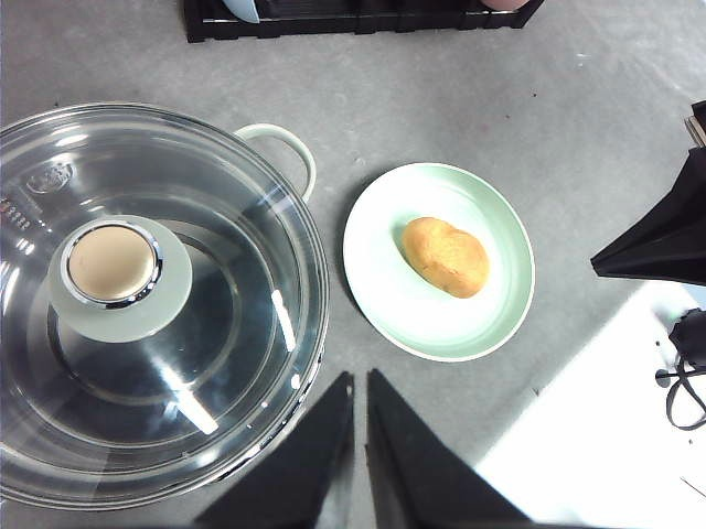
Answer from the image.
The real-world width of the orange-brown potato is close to 6cm.
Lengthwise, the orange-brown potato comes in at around 9cm.
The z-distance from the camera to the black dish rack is 50cm.
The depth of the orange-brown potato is 47cm.
